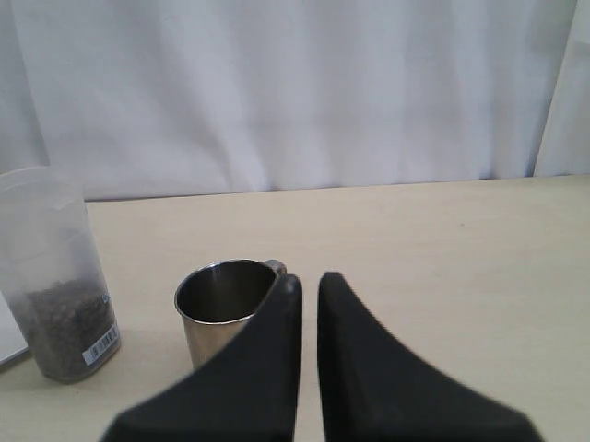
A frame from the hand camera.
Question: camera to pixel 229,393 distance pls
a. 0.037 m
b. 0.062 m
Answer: b. 0.062 m

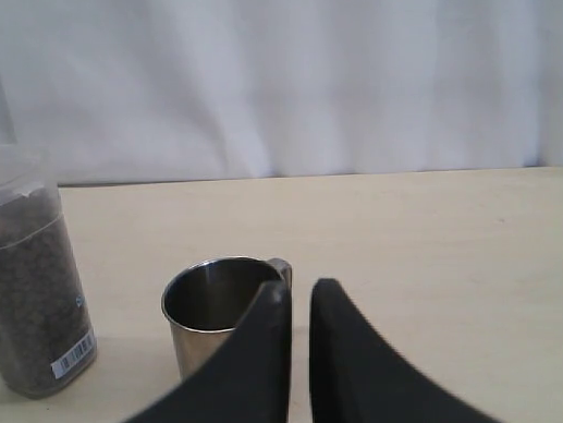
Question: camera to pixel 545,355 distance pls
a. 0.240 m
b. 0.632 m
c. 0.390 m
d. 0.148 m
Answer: c. 0.390 m

